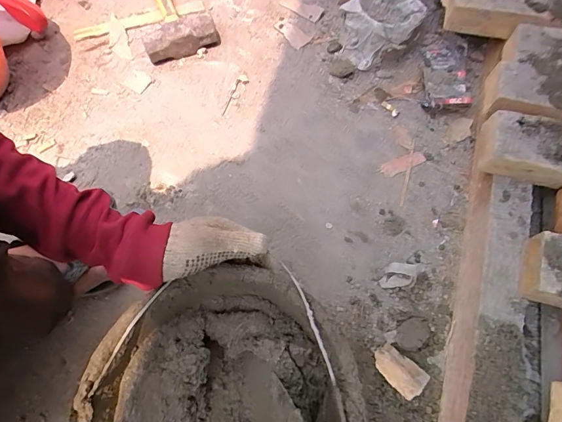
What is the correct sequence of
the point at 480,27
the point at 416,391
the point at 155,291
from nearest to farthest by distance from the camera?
the point at 155,291
the point at 416,391
the point at 480,27

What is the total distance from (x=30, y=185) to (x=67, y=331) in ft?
0.839

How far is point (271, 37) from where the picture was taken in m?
0.661

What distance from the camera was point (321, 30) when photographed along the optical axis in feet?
2.189

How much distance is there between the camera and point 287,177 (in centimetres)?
56.6

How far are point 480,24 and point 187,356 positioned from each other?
63.1 centimetres

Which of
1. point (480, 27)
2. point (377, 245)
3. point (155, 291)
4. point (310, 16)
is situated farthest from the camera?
point (310, 16)

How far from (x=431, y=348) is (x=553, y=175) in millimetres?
254

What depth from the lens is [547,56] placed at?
0.526m

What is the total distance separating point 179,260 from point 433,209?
383 millimetres

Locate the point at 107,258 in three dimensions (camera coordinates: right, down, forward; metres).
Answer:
(-0.151, 0.041, 0.321)

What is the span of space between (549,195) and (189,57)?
593 mm

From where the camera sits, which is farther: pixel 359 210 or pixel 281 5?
pixel 281 5

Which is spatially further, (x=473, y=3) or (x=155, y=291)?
(x=473, y=3)

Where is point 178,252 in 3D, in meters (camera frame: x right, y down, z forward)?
(-0.088, 0.035, 0.317)

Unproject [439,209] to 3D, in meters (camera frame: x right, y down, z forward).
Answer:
(0.222, -0.003, 0.550)

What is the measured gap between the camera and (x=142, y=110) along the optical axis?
0.603 m

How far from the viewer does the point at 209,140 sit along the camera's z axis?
58.4 cm

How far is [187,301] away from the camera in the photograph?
0.366m

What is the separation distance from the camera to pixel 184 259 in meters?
0.318

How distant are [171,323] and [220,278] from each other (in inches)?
2.72

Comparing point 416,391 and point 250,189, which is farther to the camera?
point 250,189

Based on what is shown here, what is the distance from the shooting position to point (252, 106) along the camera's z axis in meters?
0.617
